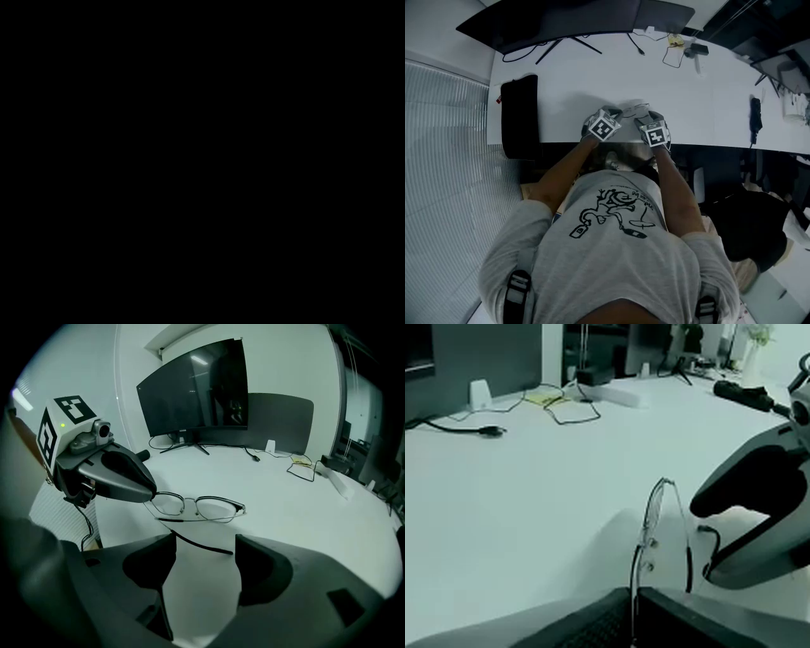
With the point at (x=687, y=563) set to zero depth, the point at (x=489, y=394) sits at 256 millimeters.
Comparing how far the point at (x=644, y=445) and the point at (x=600, y=471) are from the camera, the farther is the point at (x=644, y=445).
The photo places the point at (x=760, y=420) at a depth of 573 millimeters.
